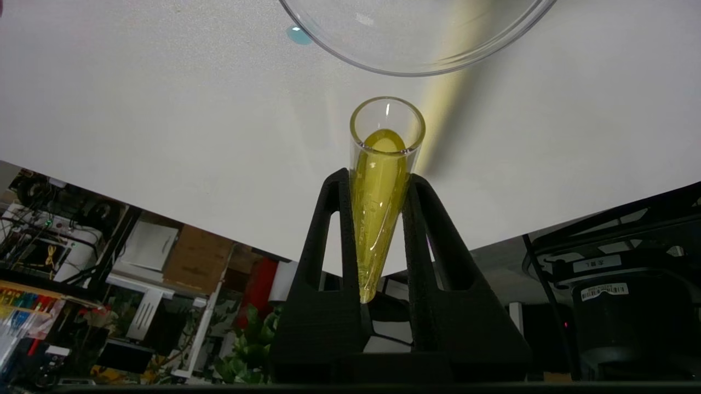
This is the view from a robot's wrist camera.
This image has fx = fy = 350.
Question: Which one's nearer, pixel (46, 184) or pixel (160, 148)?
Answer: Pixel (160, 148).

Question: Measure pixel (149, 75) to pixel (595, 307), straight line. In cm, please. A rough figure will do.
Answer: 39 cm.

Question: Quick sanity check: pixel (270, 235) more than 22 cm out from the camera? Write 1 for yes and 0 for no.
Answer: 1

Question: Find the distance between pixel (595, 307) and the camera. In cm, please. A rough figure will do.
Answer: 31 cm.

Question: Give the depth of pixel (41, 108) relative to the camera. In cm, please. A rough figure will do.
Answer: 27 cm.

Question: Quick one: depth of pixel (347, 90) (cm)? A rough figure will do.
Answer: 20 cm.

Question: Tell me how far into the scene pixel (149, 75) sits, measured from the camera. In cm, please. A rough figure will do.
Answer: 22 cm.

